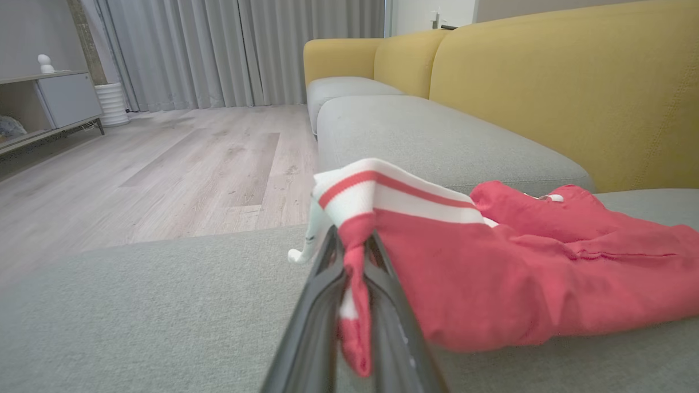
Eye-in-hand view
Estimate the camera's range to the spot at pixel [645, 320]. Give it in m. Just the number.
0.155
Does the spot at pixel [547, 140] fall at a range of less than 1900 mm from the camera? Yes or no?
yes
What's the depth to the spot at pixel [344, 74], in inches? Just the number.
101.0
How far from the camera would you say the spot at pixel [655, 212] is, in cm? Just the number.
33.7
